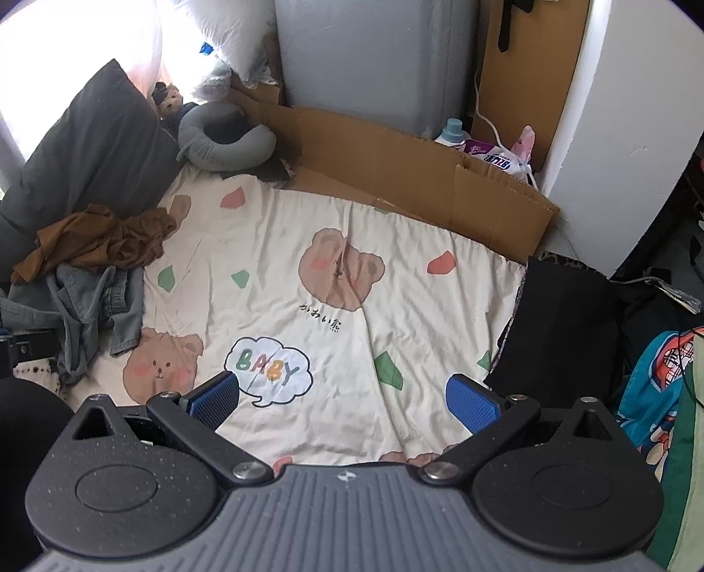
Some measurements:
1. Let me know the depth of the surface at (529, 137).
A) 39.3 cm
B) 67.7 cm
B) 67.7 cm
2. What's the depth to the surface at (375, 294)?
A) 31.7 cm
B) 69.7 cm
B) 69.7 cm
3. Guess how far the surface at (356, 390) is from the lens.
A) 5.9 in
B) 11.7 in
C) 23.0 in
C) 23.0 in
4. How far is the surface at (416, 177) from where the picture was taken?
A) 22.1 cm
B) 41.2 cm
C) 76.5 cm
C) 76.5 cm
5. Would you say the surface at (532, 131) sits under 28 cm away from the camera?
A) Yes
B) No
B) No
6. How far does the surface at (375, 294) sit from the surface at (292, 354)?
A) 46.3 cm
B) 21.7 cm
B) 21.7 cm
